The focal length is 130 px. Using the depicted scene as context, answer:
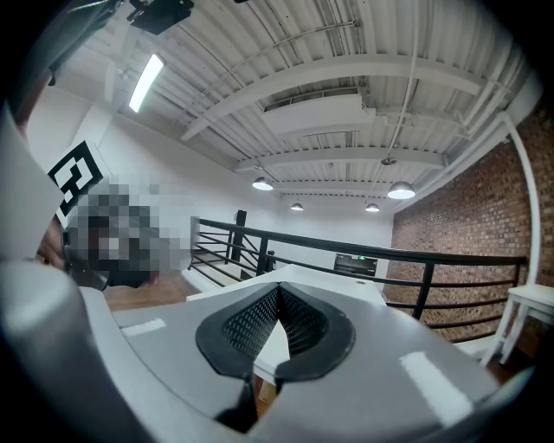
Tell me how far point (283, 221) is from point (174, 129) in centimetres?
577.1

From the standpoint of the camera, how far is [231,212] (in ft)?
14.081

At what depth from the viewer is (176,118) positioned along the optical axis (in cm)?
211.5

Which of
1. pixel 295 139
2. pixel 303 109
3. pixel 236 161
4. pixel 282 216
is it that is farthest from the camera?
pixel 282 216

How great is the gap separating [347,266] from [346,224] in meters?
1.882

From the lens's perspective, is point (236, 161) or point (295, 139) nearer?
point (295, 139)

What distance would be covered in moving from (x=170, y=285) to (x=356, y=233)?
614.6 cm

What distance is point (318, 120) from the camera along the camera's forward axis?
5.502 feet

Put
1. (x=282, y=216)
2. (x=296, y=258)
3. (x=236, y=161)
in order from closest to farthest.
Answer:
(x=236, y=161), (x=296, y=258), (x=282, y=216)

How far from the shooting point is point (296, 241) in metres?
1.107

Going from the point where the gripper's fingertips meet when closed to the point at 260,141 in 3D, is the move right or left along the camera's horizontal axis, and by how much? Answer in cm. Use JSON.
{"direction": "left", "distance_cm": 45.2}

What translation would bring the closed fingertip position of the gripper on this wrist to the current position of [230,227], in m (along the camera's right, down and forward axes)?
(-0.574, 0.056, 1.430)

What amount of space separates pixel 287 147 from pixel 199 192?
2.692 m

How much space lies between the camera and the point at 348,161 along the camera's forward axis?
2.576m

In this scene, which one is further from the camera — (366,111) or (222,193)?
(222,193)

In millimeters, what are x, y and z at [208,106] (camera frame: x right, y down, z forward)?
(-1358, -2179, 1878)

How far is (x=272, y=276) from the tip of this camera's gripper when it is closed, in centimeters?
61.4

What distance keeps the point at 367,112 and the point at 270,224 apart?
17.921 feet

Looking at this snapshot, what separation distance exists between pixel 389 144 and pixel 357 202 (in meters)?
3.551

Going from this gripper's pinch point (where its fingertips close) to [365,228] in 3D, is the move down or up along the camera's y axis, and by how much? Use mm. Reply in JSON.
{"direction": "down", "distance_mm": 362}

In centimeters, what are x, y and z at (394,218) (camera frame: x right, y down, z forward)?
(478.6, -2.6, 434.2)

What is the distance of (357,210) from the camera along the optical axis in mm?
5192

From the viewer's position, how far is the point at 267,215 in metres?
5.927

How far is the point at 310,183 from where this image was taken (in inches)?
195.42

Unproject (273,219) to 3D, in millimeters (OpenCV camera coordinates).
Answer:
(-253, 11, 6345)

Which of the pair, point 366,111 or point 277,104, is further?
point 277,104

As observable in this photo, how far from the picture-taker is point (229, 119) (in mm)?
2299
